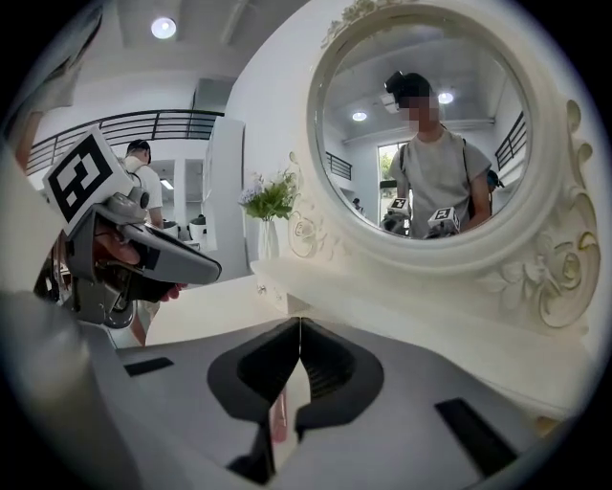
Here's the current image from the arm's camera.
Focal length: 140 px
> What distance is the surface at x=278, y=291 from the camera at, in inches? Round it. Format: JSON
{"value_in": 12}
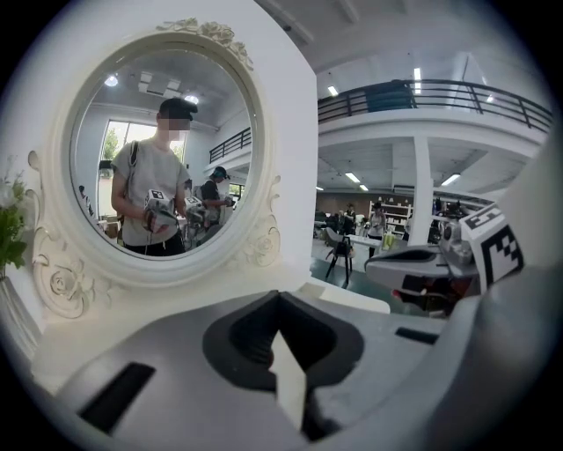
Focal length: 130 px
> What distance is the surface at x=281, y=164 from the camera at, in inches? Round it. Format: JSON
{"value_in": 17}
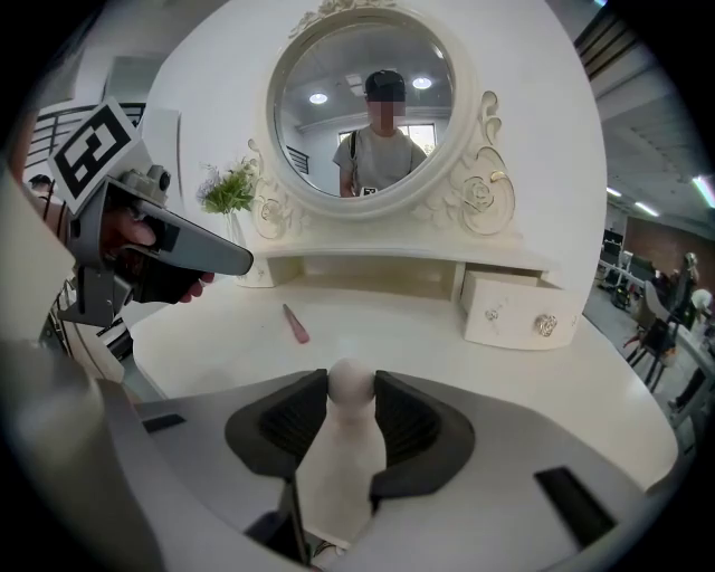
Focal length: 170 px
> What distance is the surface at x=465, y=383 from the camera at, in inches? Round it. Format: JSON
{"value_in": 5}
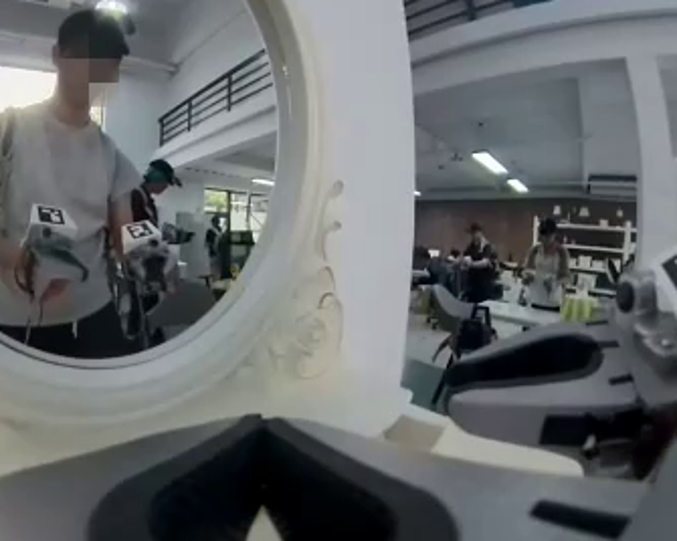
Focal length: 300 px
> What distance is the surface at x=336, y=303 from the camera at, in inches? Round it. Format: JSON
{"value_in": 19}
